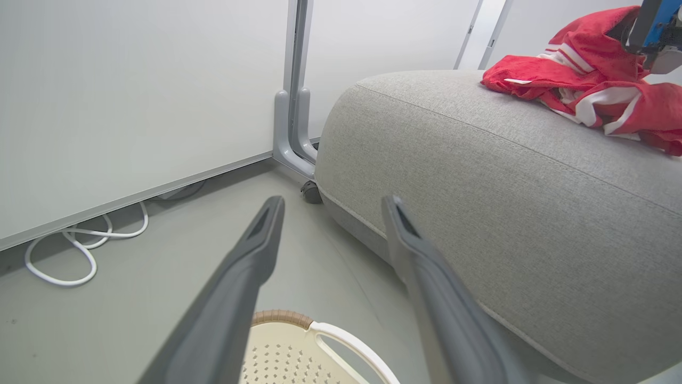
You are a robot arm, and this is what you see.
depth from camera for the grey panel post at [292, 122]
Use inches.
29.1 in.
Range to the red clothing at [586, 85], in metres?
0.323 m.
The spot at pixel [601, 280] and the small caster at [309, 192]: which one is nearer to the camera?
The spot at pixel [601, 280].
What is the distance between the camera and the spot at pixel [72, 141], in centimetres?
37.6 cm.
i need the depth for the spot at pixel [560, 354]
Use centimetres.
30.2 cm.
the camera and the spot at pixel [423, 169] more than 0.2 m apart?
Yes.
